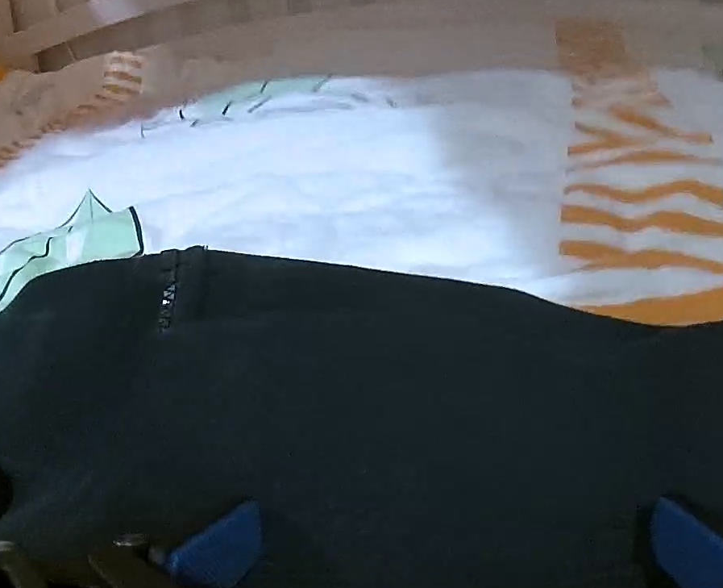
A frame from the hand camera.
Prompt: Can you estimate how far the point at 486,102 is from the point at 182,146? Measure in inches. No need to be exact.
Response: ~11 inches

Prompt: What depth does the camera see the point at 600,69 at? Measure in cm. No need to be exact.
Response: ~62 centimeters

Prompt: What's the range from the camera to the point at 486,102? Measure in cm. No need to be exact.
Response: ~51 centimeters

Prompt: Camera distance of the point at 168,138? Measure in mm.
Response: ~592 millimeters

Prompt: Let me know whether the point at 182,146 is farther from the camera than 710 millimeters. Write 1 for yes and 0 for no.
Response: 0

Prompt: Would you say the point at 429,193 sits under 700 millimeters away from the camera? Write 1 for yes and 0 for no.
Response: 1

